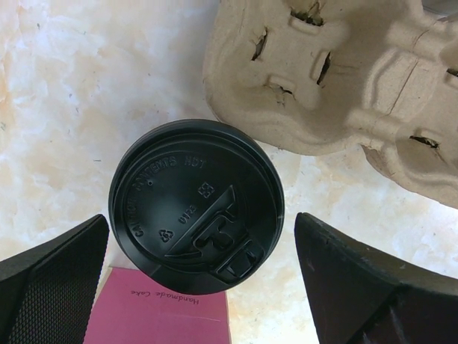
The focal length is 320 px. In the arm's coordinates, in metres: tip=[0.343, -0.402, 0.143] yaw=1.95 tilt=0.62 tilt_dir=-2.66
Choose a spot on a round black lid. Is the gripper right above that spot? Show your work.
Round black lid: pixel (196, 205)
Where the gripper would land: (201, 216)
Offset right in the picture ≈ -0.002 m
Offset up in the picture ≈ 0.005 m
Picture right, in the arm's axes = (cos(yaw), sin(yaw)) = (cos(1.95), sin(1.95)) = (-0.370, 0.929)
Picture up, in the arm's axes = (-sin(yaw), cos(yaw)) = (-0.929, -0.370)
Move = offset right · picture right + offset up · picture up = -0.002 · (-0.370, 0.929) + 0.005 · (-0.929, -0.370) = (-0.004, -0.004) m
New position = tip + move = (0.343, -0.402) + (-0.004, -0.004) = (0.339, -0.406) m
Distance to move = √((-0.004)² + (-0.004)²) = 0.006 m
Lined up (within 0.02 m)? 0.006 < 0.02, so yes
